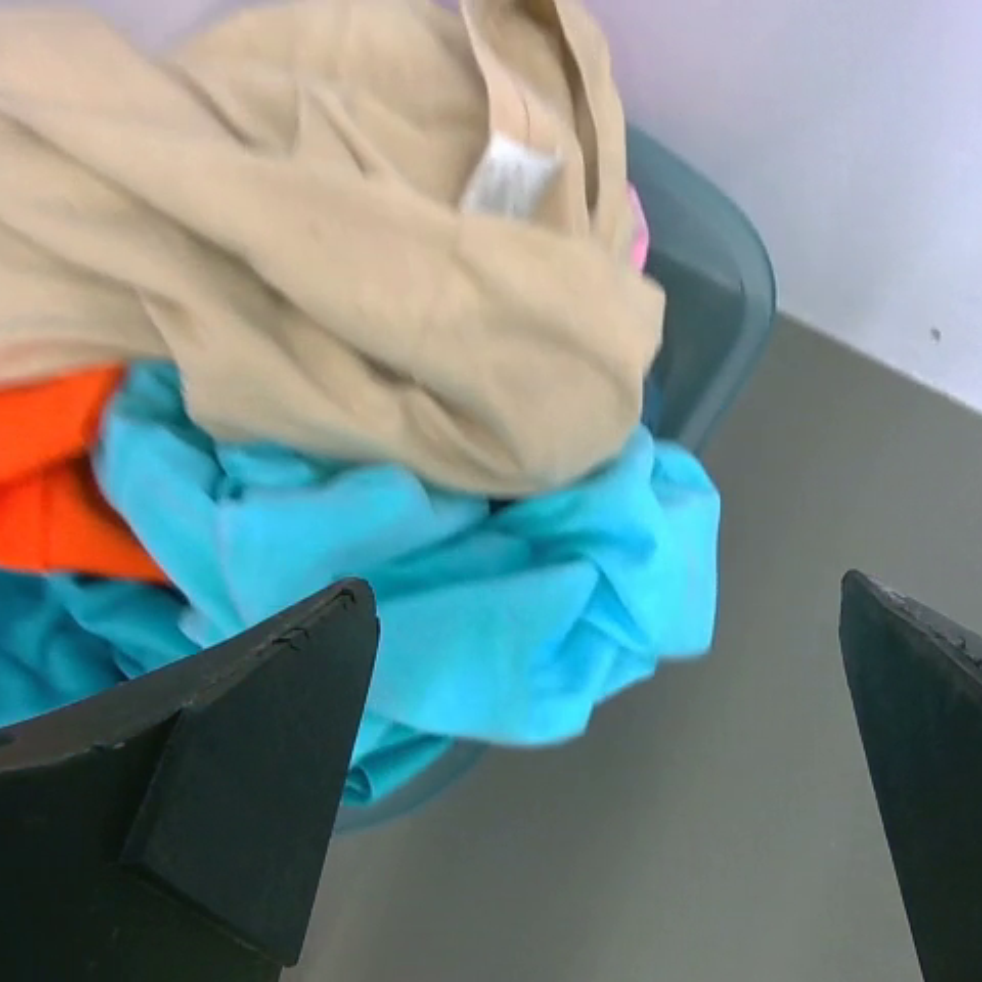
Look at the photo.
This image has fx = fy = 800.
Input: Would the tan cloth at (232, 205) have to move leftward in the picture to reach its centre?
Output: no
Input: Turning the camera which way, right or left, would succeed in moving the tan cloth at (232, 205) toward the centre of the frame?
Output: left
